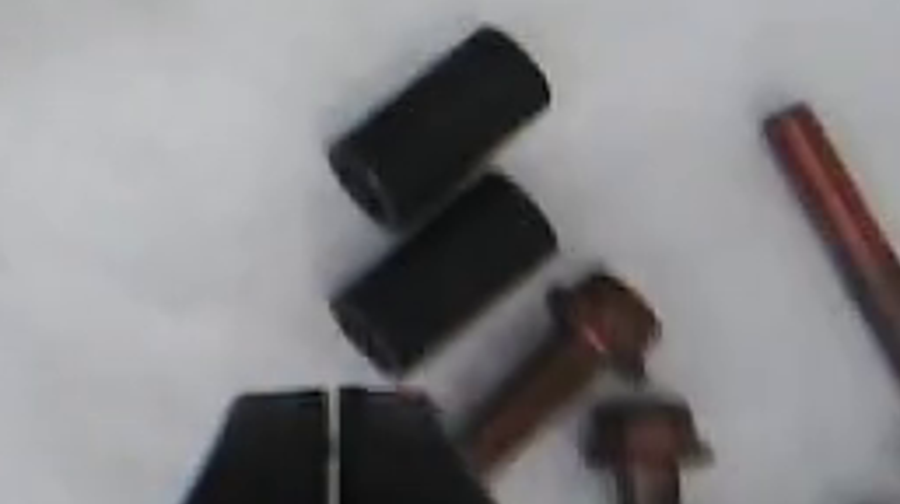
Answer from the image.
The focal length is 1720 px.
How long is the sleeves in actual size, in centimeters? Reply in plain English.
Roughly 3.7 cm at its longest.

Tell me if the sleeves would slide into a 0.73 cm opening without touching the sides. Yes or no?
No

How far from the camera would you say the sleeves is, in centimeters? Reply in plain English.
Estimated at 27.6 cm.

